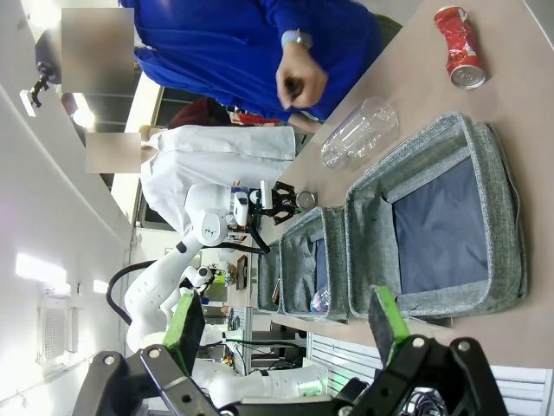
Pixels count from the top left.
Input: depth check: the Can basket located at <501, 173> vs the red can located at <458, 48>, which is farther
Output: The red can.
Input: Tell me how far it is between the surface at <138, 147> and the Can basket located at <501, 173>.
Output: 128.5 cm.
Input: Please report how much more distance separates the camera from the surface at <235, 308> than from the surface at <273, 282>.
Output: 156.6 cm.
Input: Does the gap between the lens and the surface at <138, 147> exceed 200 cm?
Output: No.
